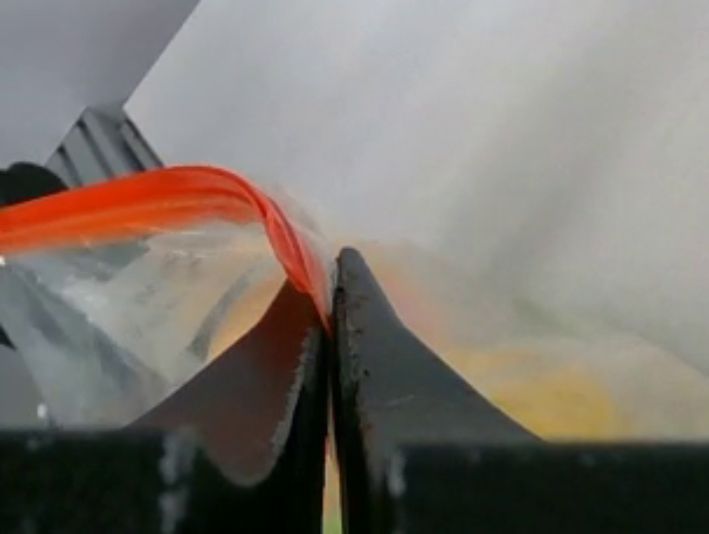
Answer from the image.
Check which of the surface at <581, 275> and the surface at <244, 94> is farther from the camera.
=> the surface at <244, 94>
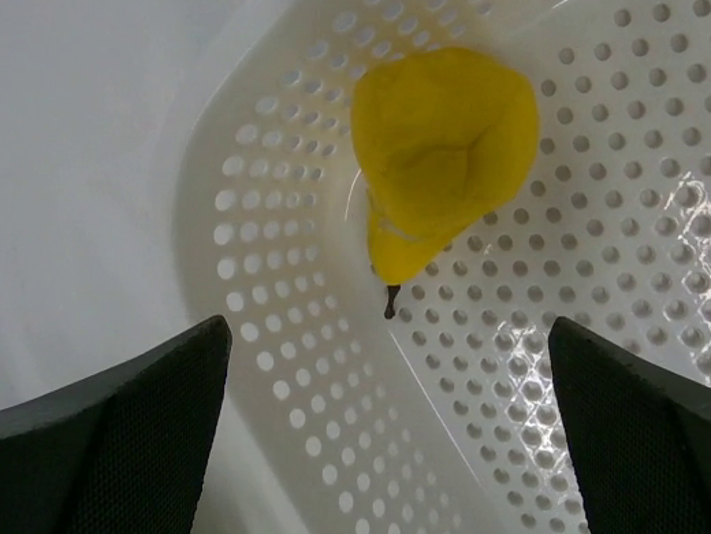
Check which of the surface at <497, 351> and the surface at <185, 430> is farther from the camera.
=> the surface at <497, 351>
